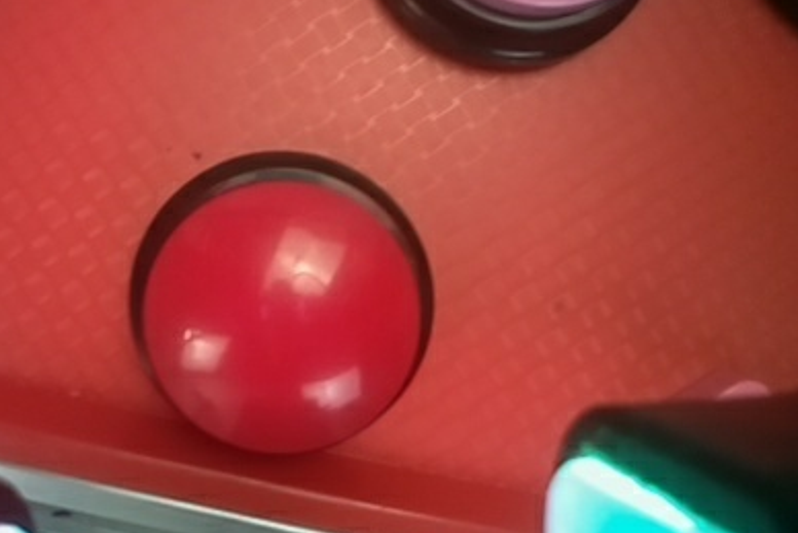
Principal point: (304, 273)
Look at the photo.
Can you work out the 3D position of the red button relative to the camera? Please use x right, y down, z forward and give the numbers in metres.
(-0.006, 0.007, 0.166)
